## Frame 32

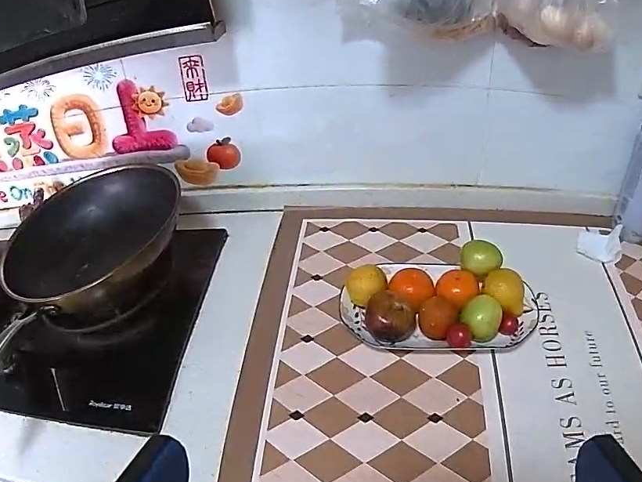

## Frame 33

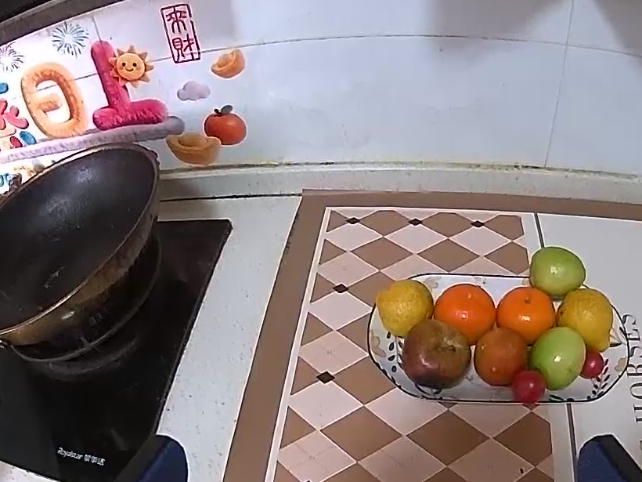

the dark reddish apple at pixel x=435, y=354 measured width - 63 millimetres
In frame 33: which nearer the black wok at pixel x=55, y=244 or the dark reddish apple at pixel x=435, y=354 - the dark reddish apple
